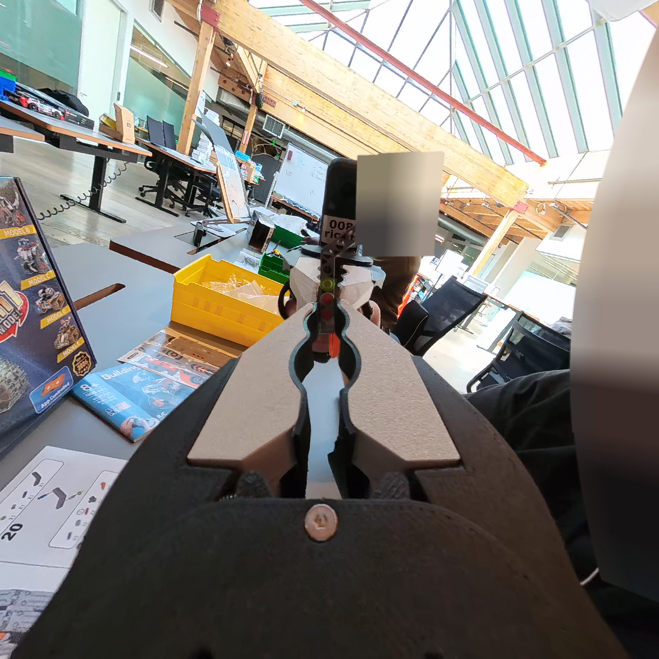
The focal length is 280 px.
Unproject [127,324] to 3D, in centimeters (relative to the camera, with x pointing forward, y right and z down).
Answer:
(49.9, -36.4, -0.8)

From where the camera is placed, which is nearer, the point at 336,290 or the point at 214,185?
the point at 336,290

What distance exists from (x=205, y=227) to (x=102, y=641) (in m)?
1.482

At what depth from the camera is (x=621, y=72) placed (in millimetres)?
4134

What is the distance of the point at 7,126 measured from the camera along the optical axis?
1.430 m

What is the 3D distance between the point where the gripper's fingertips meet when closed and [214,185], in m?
5.050

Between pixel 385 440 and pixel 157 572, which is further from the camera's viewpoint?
pixel 385 440

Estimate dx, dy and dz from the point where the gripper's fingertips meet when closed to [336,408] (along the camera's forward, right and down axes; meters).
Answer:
(0.404, 0.015, 0.174)

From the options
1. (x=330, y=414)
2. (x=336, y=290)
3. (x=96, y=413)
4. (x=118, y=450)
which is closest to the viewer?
(x=336, y=290)

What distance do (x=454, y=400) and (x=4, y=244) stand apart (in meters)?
0.391

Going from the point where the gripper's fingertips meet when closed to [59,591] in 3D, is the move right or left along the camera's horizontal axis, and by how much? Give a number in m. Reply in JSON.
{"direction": "left", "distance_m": 0.044}

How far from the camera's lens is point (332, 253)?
147 mm

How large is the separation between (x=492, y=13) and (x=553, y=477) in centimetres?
770.8

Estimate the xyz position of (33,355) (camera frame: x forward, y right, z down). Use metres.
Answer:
(0.278, -0.298, 0.026)

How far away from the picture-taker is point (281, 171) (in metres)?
3.585

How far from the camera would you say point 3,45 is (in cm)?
332.6

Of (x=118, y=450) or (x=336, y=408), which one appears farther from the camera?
(x=336, y=408)

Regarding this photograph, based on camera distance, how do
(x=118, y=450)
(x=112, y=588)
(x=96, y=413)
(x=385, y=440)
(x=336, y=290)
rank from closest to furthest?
(x=112, y=588), (x=385, y=440), (x=336, y=290), (x=118, y=450), (x=96, y=413)

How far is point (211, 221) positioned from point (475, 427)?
5.057ft

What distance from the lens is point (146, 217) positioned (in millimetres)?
3362

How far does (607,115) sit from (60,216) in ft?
25.021

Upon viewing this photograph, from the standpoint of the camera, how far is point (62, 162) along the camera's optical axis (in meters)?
3.676

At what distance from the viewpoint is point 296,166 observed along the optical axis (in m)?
3.577

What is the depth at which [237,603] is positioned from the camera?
1.63 inches

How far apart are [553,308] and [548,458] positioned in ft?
19.618

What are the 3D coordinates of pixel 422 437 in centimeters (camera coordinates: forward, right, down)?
(6.9, 2.3, 2.7)

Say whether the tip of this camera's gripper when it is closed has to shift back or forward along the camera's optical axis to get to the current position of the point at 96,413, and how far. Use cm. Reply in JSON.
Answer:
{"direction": "forward", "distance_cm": 18.5}
